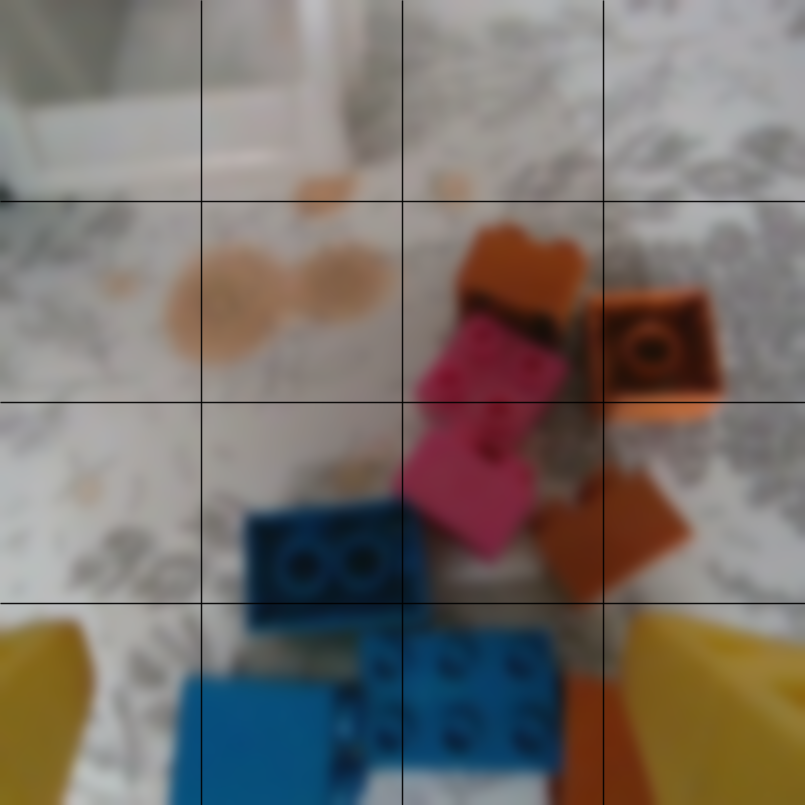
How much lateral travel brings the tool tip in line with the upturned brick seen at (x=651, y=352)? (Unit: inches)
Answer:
3.3 inches right
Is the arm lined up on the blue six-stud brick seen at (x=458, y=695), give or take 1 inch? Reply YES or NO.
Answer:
NO
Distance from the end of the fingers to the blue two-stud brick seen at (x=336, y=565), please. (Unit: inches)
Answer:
around 3.3 inches
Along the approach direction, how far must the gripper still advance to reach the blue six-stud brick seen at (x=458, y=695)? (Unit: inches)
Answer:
around 1.7 inches
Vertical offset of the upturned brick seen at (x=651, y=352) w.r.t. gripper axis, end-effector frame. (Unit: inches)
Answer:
0.3 inches up
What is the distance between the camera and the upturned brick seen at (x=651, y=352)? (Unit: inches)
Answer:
around 7.2 inches
